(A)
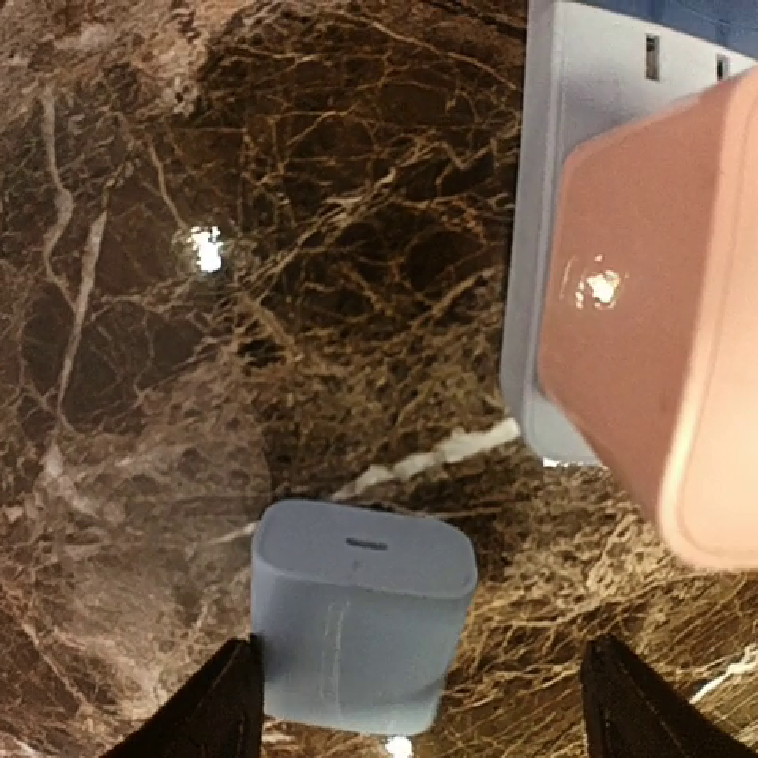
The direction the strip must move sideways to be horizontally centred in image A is left.
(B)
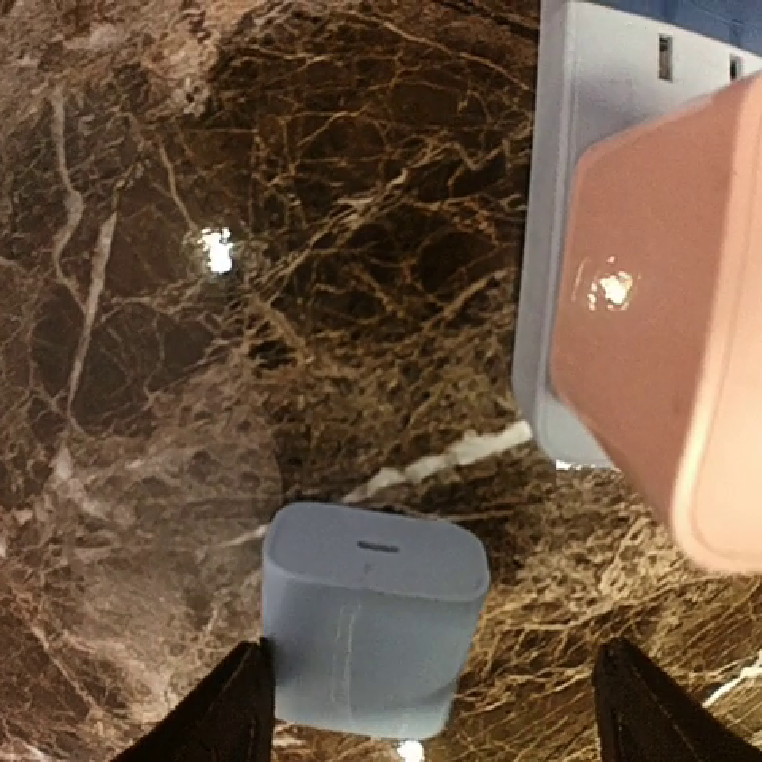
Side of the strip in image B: right.
